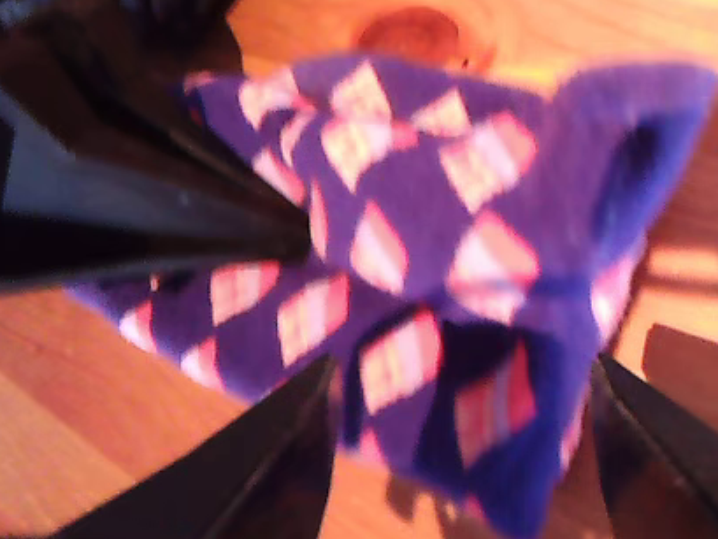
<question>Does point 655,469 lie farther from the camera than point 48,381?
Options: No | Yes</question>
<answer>No</answer>
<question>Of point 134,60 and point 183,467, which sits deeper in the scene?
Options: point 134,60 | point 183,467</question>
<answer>point 134,60</answer>
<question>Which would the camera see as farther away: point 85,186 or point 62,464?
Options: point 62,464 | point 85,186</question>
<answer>point 62,464</answer>
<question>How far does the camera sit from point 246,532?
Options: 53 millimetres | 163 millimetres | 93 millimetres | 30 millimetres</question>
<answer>93 millimetres</answer>
